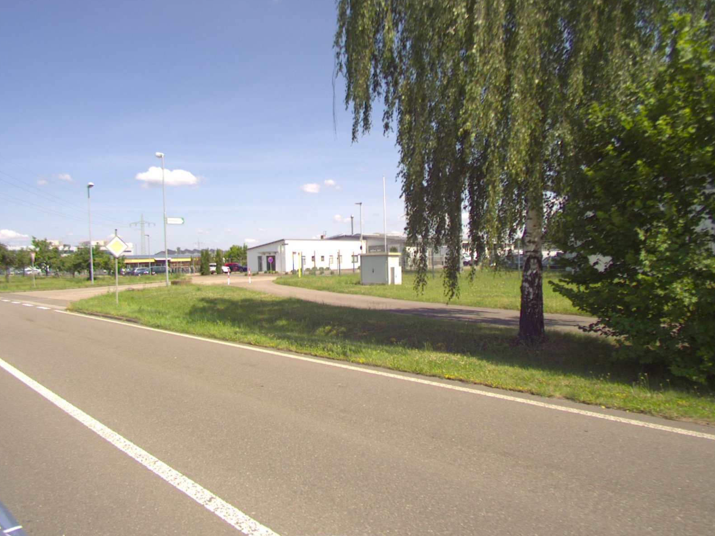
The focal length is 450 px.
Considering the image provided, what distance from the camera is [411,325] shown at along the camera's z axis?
425 inches

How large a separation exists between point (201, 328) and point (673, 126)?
966cm

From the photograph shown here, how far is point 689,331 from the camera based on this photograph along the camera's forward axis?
242 inches

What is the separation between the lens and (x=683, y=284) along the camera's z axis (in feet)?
17.4

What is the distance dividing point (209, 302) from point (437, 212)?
10.8 m

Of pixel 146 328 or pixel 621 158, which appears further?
pixel 146 328

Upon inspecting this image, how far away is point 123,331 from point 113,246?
6748mm

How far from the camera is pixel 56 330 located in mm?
11433

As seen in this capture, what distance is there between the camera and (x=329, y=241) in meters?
70.9

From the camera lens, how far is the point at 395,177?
9.24 m

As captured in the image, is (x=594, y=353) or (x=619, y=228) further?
(x=594, y=353)

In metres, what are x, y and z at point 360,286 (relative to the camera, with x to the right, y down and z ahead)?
(0.14, 0.96, 23.42)

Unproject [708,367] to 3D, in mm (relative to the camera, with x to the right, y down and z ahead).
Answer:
(4341, 1190, 5820)

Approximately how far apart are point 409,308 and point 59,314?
42.1 feet

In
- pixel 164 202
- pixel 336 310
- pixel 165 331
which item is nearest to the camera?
pixel 165 331

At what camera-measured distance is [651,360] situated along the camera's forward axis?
6734 millimetres

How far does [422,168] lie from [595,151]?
2939mm

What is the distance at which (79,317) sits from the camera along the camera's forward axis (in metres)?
15.1

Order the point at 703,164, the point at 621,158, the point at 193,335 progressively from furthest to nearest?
the point at 193,335 > the point at 621,158 > the point at 703,164

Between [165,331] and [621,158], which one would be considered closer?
[621,158]

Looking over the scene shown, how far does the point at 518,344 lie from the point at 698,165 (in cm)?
398

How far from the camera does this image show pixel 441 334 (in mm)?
9907

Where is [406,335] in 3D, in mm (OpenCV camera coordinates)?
(1106, 1475, 10256)
